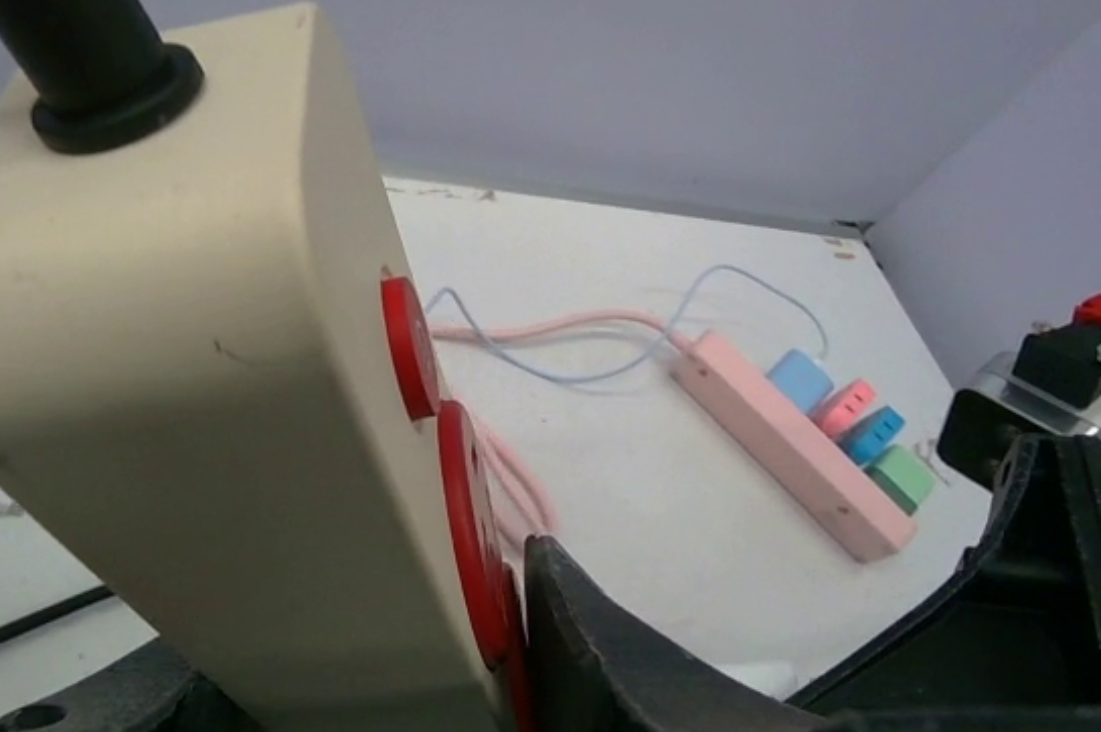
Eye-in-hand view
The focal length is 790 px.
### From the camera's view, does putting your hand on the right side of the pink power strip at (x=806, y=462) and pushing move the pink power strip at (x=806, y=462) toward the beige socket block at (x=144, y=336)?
yes

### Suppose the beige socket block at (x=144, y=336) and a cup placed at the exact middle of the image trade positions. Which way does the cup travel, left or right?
left

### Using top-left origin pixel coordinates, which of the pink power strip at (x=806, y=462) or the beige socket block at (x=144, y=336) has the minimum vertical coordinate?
the beige socket block

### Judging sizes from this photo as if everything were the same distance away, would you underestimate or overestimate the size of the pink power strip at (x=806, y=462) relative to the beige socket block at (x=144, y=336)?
underestimate

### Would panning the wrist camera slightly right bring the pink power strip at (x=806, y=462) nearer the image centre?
yes

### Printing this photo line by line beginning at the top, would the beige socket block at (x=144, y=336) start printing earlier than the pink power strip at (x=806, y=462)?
yes

